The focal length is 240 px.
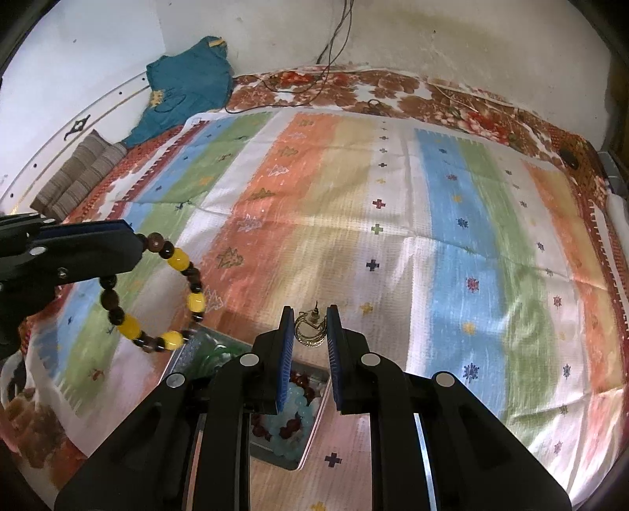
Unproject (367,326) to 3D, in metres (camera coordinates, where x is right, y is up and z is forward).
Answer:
(0.059, -0.077, 0.254)

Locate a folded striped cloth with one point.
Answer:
[82, 180]

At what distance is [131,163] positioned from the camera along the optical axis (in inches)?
21.78

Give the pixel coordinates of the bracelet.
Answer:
(157, 290)

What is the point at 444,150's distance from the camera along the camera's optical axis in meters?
0.459

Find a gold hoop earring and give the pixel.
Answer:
(309, 329)

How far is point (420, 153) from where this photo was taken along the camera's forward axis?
445 mm

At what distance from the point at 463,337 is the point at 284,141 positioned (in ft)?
1.624

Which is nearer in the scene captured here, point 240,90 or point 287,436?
point 287,436

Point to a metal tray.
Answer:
[314, 427]

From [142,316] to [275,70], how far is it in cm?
98.4

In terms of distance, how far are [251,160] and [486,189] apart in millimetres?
484

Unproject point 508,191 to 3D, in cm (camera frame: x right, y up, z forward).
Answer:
(41.6, 14.1, 38.0)

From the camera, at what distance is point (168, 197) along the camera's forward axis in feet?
1.357

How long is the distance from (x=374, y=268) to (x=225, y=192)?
289 mm

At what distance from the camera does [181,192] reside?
16.48 inches

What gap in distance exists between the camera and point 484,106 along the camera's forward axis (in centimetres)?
54.3

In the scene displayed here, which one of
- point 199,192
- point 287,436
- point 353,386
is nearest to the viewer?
point 353,386

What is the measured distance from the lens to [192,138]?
1.888 ft

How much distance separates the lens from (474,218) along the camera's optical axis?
33.5 centimetres

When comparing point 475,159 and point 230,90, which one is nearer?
point 475,159
